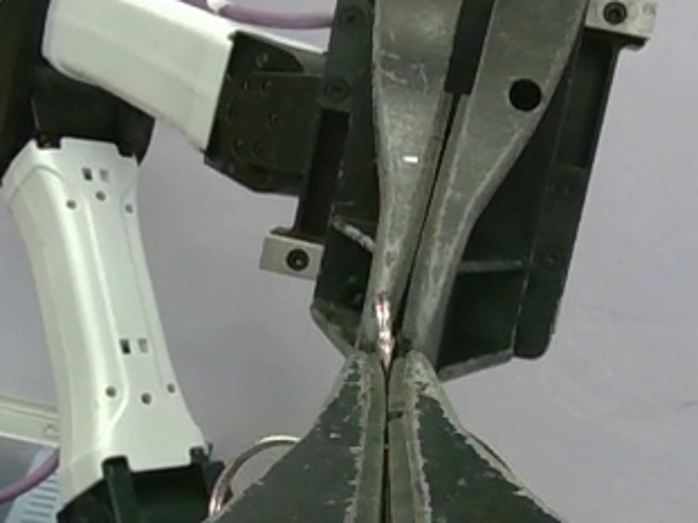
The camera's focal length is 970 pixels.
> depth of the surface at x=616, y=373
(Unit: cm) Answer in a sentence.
From the viewpoint of this photo, the surface at x=616, y=373 is 83 centimeters away.
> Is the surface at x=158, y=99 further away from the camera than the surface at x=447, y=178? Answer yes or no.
Yes.
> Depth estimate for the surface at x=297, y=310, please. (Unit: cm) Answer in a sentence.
In camera coordinates, the surface at x=297, y=310 has a depth of 80 centimeters.
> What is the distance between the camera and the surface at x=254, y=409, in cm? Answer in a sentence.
The surface at x=254, y=409 is at a depth of 82 centimeters.
